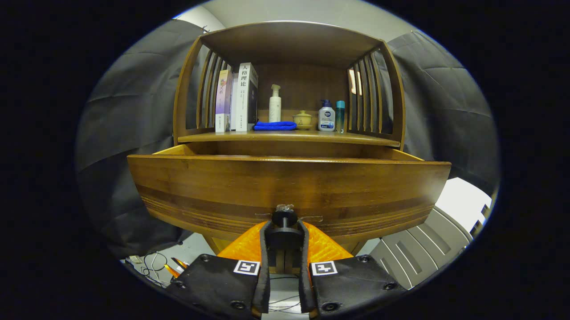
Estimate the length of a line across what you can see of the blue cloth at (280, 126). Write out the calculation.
True size ≈ 13.4 cm
Opposite edges: (254, 126), (296, 126)
Apparent size = 296 - 254 = 42 px
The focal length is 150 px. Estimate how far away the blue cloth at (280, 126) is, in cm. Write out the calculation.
Distance from the camera = focal length × true size / apparent size = 150 × 13.4 / 42 = 47.9 cm
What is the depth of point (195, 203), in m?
0.149
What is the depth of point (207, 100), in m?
0.371
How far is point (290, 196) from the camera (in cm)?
14.2
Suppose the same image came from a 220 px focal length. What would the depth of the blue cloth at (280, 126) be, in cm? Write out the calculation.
Distance from the camera = focal length × true size / apparent size = 220 × 13.4 / 42 = 70.2 cm
